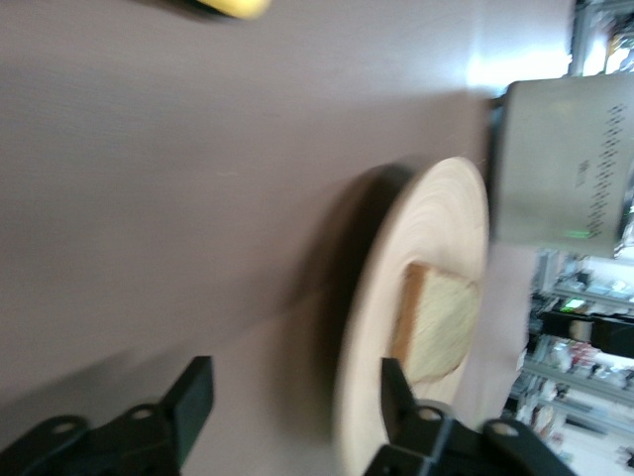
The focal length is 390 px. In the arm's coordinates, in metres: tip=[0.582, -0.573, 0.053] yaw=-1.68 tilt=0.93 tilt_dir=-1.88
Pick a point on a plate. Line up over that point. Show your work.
Plate: at (437, 222)
Where the gripper would land: (213, 348)
Offset right in the image ≈ 0.235 m
Offset up in the image ≈ 0.030 m
Image right, in the arm's axes = (cos(yaw), sin(yaw)) = (cos(-1.68), sin(-1.68)) = (-0.109, -0.994)
Image up, in the arm's axes = (-sin(yaw), cos(yaw)) = (0.994, -0.109)
Move = offset right · image right + offset up · image up = 0.235 · (-0.109, -0.994) + 0.030 · (0.994, -0.109) = (0.004, -0.237) m
Target = tip + move = (0.582, -0.573) + (0.004, -0.237) = (0.586, -0.810) m
Length of the move = √(0.004² + (-0.237)²) = 0.237 m
Lined up before moving (within 0.02 m)? 0.237 ≥ 0.02, so no
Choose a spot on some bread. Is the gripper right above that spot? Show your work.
Bread: at (434, 326)
Where the gripper would land: (213, 348)
Offset right in the image ≈ 0.211 m
Offset up in the image ≈ -0.062 m, ignoring height (the point only appears above the landing spot because of the viewpoint)
Image right, in the arm's axes = (cos(yaw), sin(yaw)) = (cos(-1.68), sin(-1.68)) = (-0.109, -0.994)
Image up, in the arm's axes = (-sin(yaw), cos(yaw)) = (0.994, -0.109)
Move = offset right · image right + offset up · image up = 0.211 · (-0.109, -0.994) + (-0.062) · (0.994, -0.109) = (-0.085, -0.203) m
Target = tip + move = (0.582, -0.573) + (-0.085, -0.203) = (0.497, -0.776) m
Length of the move = √((-0.085)² + (-0.203)²) = 0.220 m
Lined up (within 0.02 m)? 0.220 ≥ 0.02, so no
